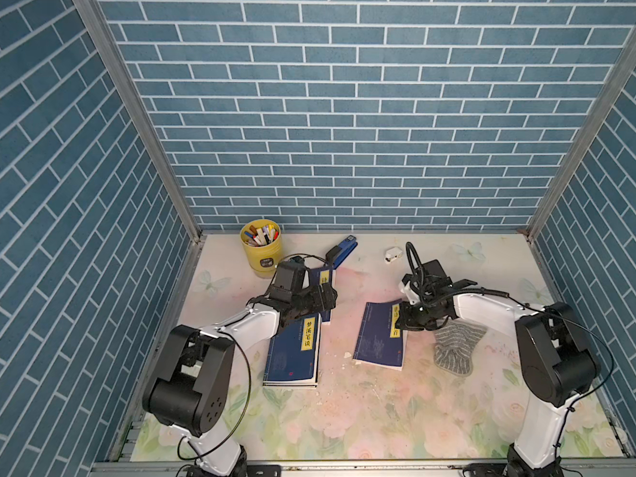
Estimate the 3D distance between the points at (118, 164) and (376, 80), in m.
0.665
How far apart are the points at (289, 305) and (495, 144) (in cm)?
74.6
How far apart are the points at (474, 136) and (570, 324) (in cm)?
64.5
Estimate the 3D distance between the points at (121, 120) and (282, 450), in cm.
88.6
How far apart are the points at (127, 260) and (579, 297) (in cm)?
123.8
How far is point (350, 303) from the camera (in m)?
1.050
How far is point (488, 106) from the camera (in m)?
0.926
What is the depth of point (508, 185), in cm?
112.1
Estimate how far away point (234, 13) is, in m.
0.770
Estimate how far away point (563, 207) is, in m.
1.111
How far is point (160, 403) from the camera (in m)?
0.471
